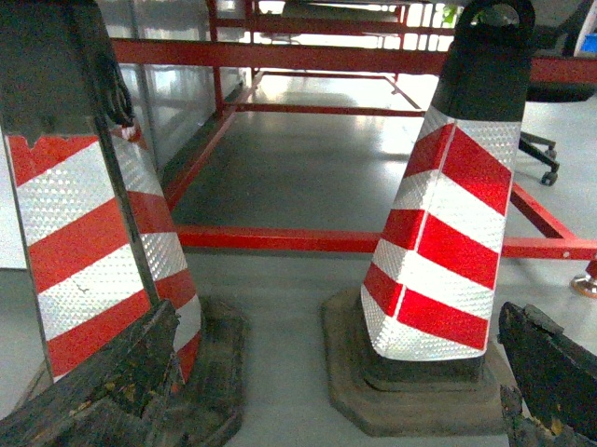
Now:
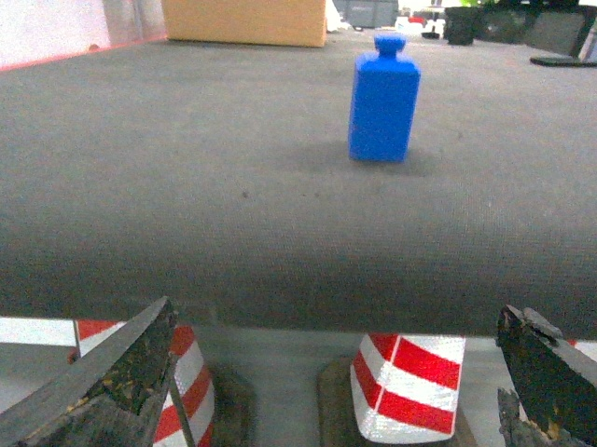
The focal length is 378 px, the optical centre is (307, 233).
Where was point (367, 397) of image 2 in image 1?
[382, 304]
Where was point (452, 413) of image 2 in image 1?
[486, 320]
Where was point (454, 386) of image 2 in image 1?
[491, 285]
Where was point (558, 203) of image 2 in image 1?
out of view
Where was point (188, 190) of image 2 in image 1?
out of view
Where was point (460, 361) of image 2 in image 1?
[499, 252]
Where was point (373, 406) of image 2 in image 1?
[391, 312]
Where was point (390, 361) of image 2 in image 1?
[414, 249]
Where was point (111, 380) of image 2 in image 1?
on the gripper
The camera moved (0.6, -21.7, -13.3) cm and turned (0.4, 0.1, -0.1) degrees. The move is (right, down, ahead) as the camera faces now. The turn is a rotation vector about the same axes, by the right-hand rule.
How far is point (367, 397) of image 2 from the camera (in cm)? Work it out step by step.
Same point in image 1: (382, 304)
Lens distortion: small
Corrected for the turn = (382, 304) rotated by (-0.4, -0.1, 0.1) degrees = (381, 307)
Disparity in y = 307 − 397 = -90 px
Pixels from centre = 307 − 233 = 74 px
Depth = (focal length × move down − pixels from centre × move ahead) / disparity = (378 × (-21.7) − 74 × (-13.3)) / (-90) = (-8202.6 − (-984.2)) / (-90) = -7218.4 / (-90) = 80.2 cm
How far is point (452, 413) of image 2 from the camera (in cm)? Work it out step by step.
Same point in image 1: (486, 320)
Lens distortion: small
Corrected for the turn = (486, 320) rotated by (-0.4, -0.1, 0.1) degrees = (485, 323)
Disparity in y = 323 − 413 = -90 px
Pixels from centre = 323 − 233 = 90 px
Depth = (focal length × move down − pixels from centre × move ahead) / disparity = (378 × (-21.7) − 90 × (-13.3)) / (-90) = (-8202.6 − (-1197)) / (-90) = -7005.6 / (-90) = 77.8 cm
